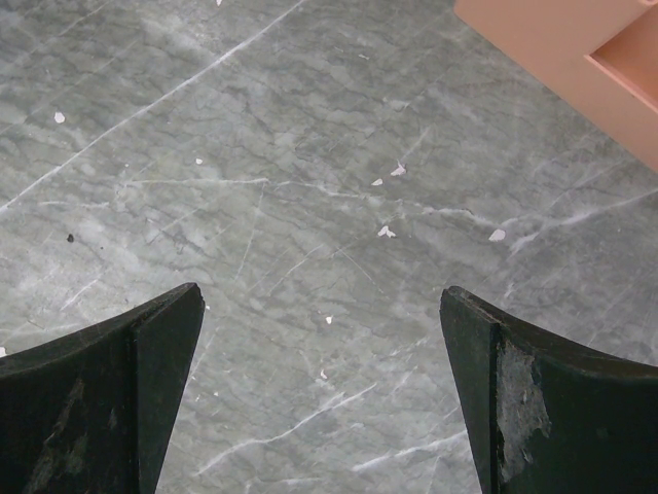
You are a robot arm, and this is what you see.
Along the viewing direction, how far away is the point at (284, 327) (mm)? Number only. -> 263
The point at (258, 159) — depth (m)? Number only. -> 0.265
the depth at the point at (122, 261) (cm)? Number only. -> 26.3
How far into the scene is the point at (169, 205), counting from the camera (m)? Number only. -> 0.264
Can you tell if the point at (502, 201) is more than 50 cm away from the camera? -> No.
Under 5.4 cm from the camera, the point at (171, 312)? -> No.
